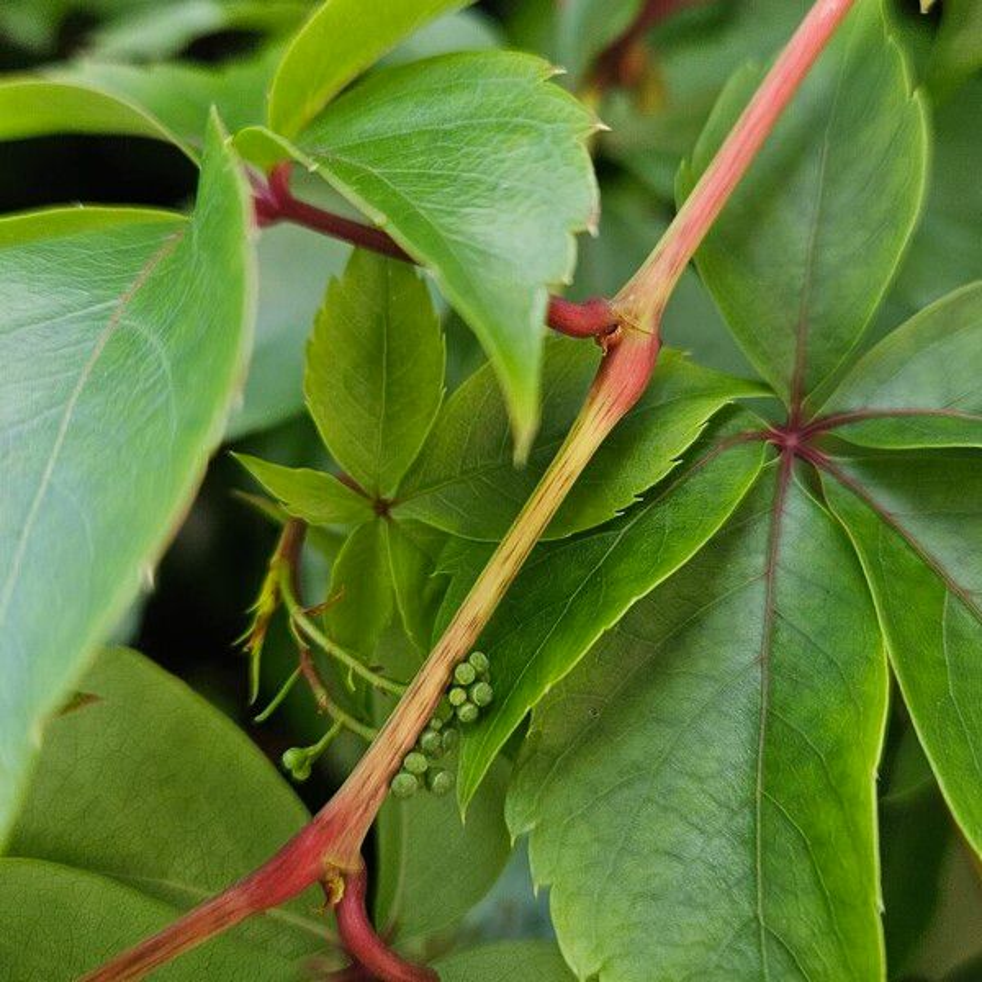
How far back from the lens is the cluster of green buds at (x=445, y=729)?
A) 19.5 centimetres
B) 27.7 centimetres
A)
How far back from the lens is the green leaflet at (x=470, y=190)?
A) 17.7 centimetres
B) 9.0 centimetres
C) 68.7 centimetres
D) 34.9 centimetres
A)
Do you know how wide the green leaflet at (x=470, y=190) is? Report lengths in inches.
0.9 inches.
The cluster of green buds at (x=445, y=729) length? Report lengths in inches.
0.7 inches.
